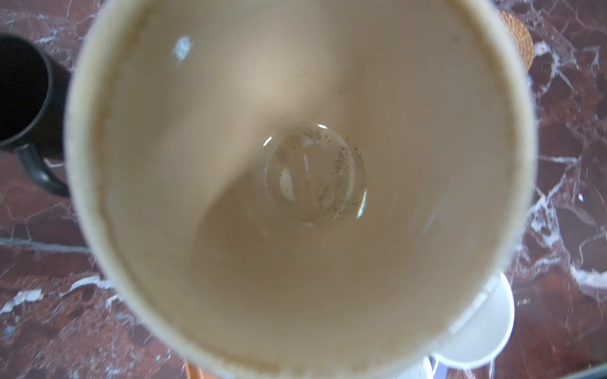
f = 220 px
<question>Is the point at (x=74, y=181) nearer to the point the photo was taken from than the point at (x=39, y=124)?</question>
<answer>Yes</answer>
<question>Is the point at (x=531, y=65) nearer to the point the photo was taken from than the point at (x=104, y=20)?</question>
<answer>No</answer>
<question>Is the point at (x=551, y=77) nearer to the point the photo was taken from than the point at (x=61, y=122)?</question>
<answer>No</answer>
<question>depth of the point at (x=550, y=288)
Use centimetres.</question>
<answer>27.8 cm</answer>
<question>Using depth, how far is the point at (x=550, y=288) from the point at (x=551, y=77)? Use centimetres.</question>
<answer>26.6 cm</answer>
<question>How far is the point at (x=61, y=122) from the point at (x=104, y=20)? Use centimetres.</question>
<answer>22.1 cm</answer>
